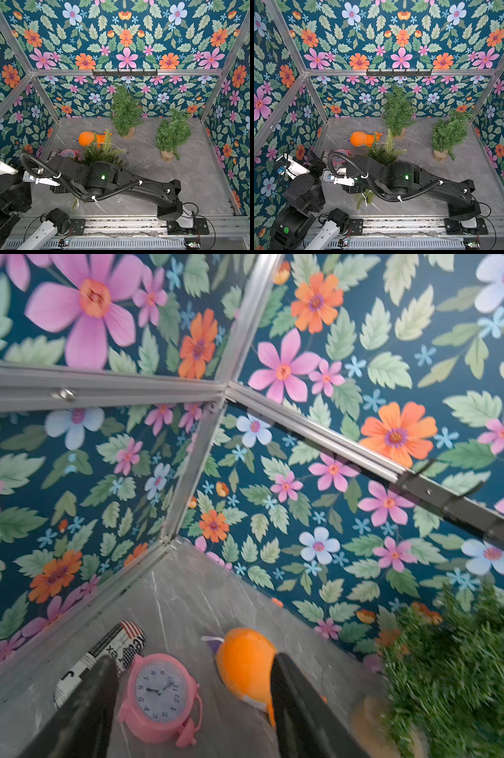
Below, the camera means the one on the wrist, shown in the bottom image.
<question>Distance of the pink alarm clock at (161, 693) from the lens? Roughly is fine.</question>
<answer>The depth of the pink alarm clock at (161, 693) is 41 cm.</answer>
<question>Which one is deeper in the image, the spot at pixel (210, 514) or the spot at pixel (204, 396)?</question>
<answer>In terms of distance to the camera, between the spot at pixel (204, 396) and the spot at pixel (210, 514) the larger belongs to the spot at pixel (210, 514).</answer>
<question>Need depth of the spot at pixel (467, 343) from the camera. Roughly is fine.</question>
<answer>The estimated depth of the spot at pixel (467, 343) from the camera is 54 cm.</answer>
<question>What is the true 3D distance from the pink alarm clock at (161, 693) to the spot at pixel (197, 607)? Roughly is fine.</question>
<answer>The vector from the pink alarm clock at (161, 693) to the spot at pixel (197, 607) has a length of 21 cm.</answer>
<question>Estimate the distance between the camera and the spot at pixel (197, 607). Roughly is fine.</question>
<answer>The estimated depth of the spot at pixel (197, 607) from the camera is 61 cm.</answer>
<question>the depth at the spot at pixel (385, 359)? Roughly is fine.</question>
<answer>The spot at pixel (385, 359) appears at a camera distance of 57 cm.</answer>
